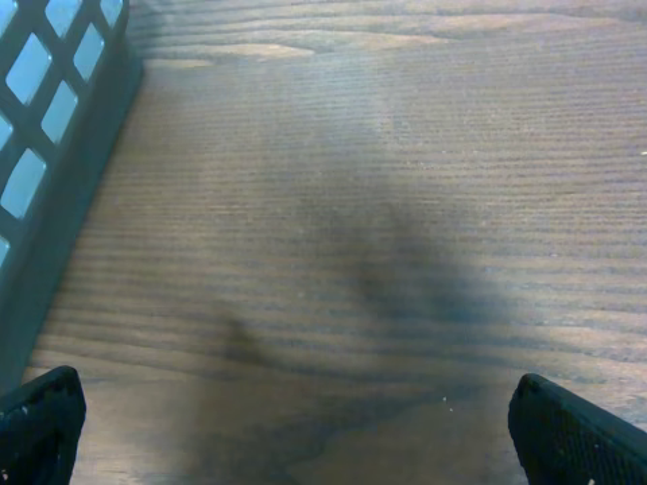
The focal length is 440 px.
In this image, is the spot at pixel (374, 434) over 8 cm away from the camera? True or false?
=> True.
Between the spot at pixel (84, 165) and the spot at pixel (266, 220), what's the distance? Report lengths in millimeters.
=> 92 mm.
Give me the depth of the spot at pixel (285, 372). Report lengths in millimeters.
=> 169 mm.
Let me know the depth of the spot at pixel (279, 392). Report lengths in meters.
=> 0.166 m.
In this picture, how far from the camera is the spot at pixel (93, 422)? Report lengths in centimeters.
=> 16.6 cm.
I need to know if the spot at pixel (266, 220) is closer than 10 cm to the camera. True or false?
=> False.
